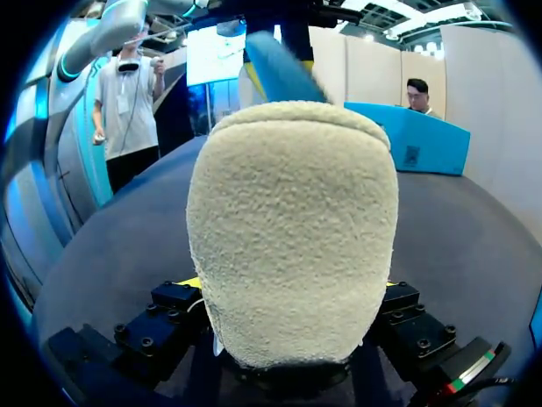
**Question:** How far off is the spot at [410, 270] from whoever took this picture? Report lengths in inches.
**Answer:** 4.9 inches

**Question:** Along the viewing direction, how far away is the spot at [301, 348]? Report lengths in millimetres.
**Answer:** 47 millimetres

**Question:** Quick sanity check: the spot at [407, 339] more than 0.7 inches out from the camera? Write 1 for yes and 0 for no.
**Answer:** 1

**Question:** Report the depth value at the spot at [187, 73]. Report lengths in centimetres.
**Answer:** 137.6 centimetres

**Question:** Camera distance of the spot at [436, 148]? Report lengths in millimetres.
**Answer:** 294 millimetres

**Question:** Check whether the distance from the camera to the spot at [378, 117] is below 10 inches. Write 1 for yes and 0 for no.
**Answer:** 0

